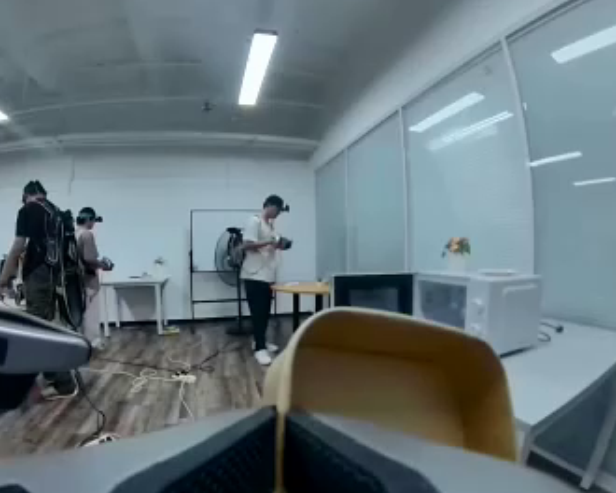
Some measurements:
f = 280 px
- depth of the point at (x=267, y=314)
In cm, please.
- about 274.6 cm
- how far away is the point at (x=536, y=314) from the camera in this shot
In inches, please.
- about 31.9 in
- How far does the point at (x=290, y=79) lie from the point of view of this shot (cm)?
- about 331.0 cm
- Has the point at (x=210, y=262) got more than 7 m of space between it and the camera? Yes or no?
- no
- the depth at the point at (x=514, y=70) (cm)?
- about 132.3 cm
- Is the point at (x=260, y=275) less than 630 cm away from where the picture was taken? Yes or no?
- yes
